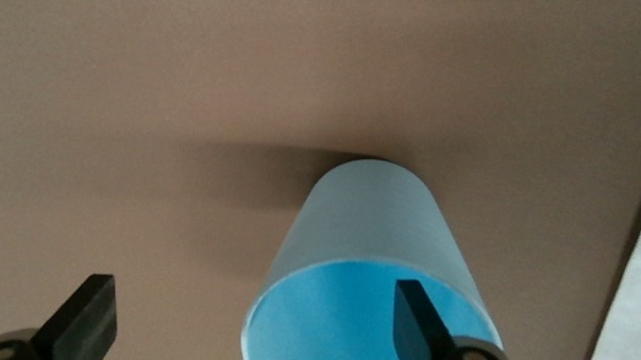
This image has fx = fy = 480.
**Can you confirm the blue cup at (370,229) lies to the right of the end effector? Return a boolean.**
True

